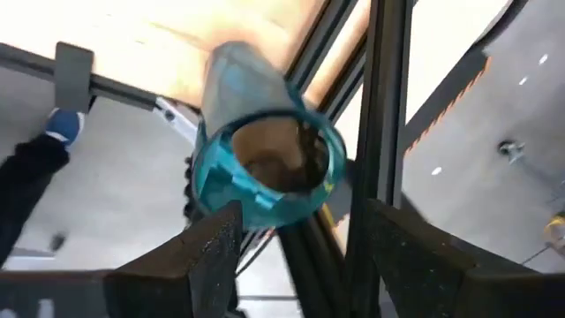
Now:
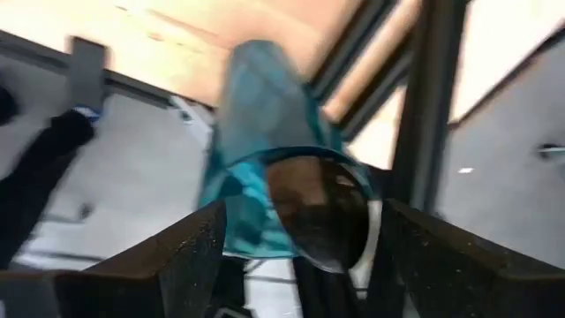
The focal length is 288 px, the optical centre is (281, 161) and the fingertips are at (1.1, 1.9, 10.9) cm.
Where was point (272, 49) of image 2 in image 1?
[249, 47]
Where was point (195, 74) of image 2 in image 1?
[178, 75]
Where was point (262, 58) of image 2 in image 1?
[241, 53]
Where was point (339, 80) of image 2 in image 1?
[311, 75]
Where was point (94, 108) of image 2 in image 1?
[82, 111]
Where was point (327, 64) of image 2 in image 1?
[299, 60]
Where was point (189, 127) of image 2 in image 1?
[174, 125]
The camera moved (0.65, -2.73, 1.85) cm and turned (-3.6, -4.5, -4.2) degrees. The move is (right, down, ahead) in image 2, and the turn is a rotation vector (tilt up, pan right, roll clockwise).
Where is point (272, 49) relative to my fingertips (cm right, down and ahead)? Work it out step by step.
In image 1: (249, 47)
Lens distortion: small
Without the rotation = (249, 47) rotated by (3.6, 4.5, 4.2) degrees = (280, 25)
Parallax in y = 25 - 49 = -24 px
Pixels from centre = 25 - 161 = -136 px
Depth = (focal length · move down - pixels from centre · move ahead) / parallax = (288 · (-2.73) - (-136) · 1.85) / (-24) = (-786.24 - (-251.6)) / (-24) = -534.64 / (-24) = 22.3 cm
Right of the camera = (x - centre x) · depth / focal length = (272 - 281) · 22.3 / 288 = -0.7 cm
Down from the camera = (y - centre y) · depth / focal length = (49 - 161) · 22.3 / 288 = -8.7 cm
From the fingertips = (right, down, depth) - fingertips = (-0.7, -8.7, 22.3) - (1.1, 1.9, 10.9) = (-1.8, -10.6, 11.4) cm
Between the fingers? no
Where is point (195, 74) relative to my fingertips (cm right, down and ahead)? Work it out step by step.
In image 1: (178, 75)
Lens distortion: small
Without the rotation = (178, 75) rotated by (3.6, 4.5, 4.2) degrees = (208, 51)
Parallax in y = 51 - 74 = -23 px
Pixels from centre = 51 - 161 = -110 px
Depth = (focal length · move down - pixels from centre · move ahead) / parallax = (288 · (-2.73) - (-110) · 1.85) / (-23) = (-786.24 - (-203.5)) / (-23) = -582.74 / (-23) = 25.3 cm
Right of the camera = (x - centre x) · depth / focal length = (195 - 281) · 25.3 / 288 = -7.6 cm
Down from the camera = (y - centre y) · depth / focal length = (74 - 161) · 25.3 / 288 = -7.6 cm
From the fingertips = (right, down, depth) - fingertips = (-7.6, -7.6, 25.3) - (1.1, 1.9, 10.9) = (-8.7, -9.5, 14.4) cm
Between the fingers? no
